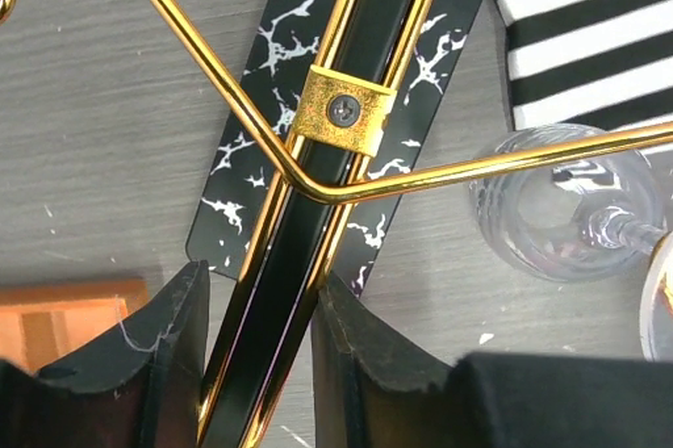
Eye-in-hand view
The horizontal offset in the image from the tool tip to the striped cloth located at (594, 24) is 0.23 m right.
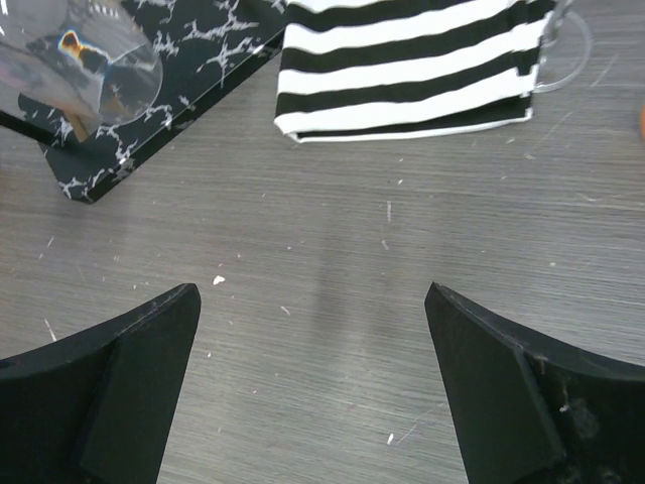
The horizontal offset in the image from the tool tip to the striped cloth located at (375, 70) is 0.05 m right.
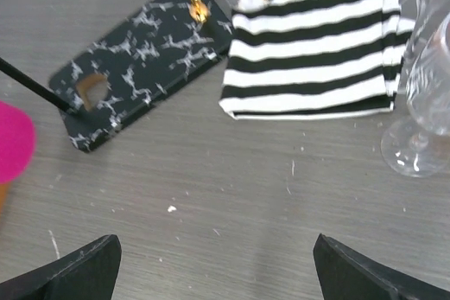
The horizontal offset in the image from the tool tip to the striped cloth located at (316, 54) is 0.11 m right.
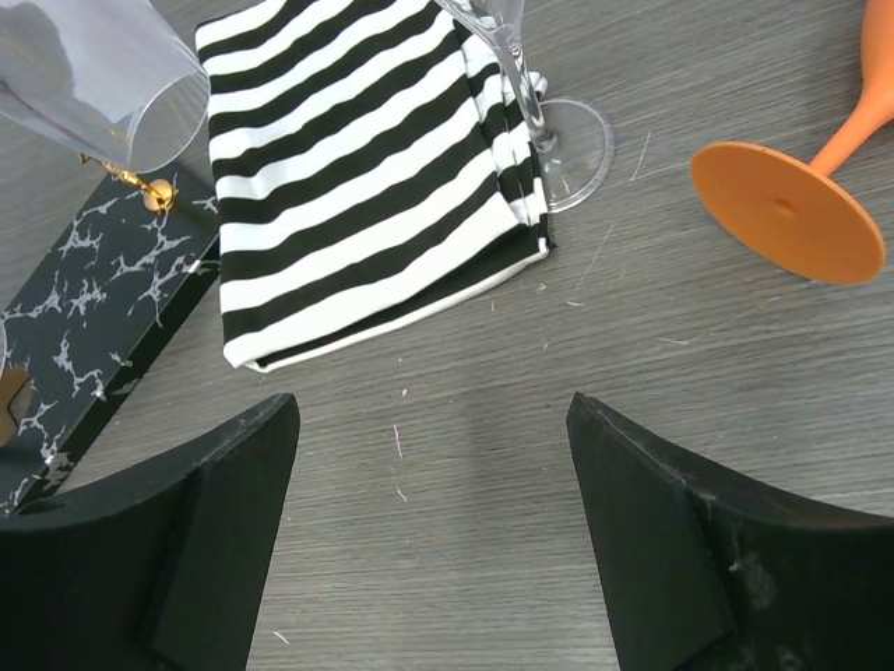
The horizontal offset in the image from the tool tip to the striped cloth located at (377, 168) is 0.03 m left.
